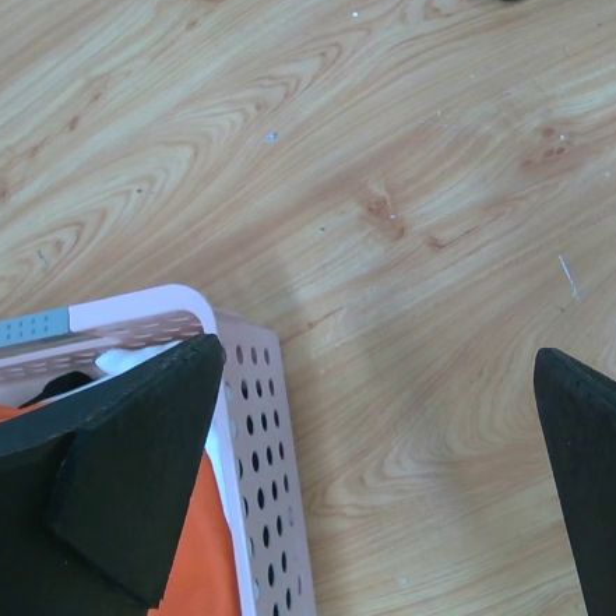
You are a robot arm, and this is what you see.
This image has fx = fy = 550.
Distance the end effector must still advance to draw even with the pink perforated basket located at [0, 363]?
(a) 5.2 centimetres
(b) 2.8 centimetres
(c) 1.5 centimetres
a
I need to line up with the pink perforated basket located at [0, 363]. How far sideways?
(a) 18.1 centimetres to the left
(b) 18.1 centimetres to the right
a
